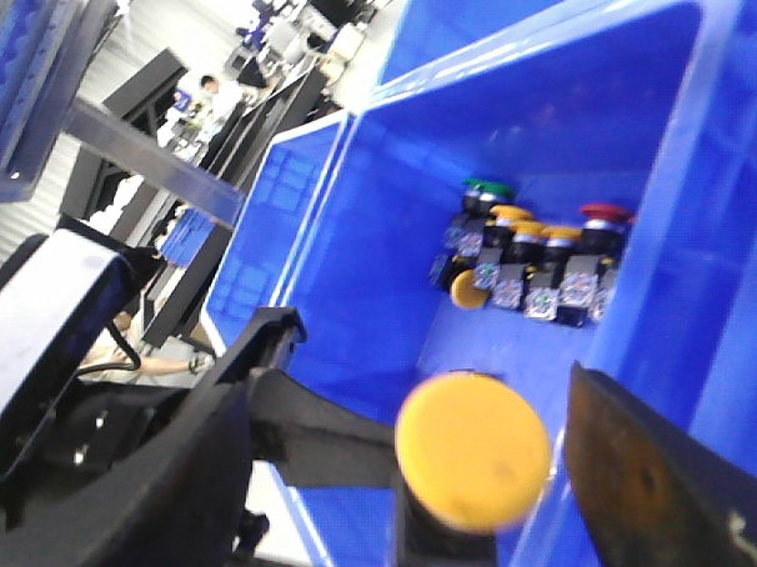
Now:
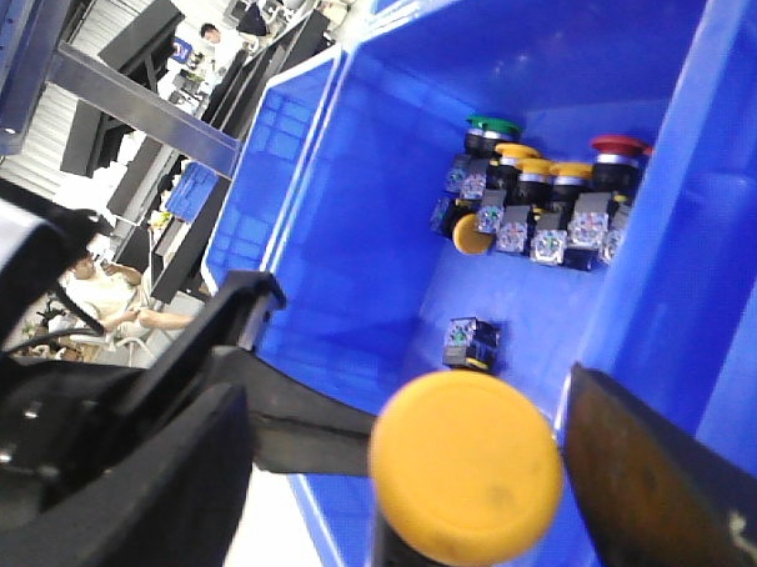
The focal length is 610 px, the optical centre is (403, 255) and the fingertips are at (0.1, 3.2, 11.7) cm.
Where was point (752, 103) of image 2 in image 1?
[715, 189]
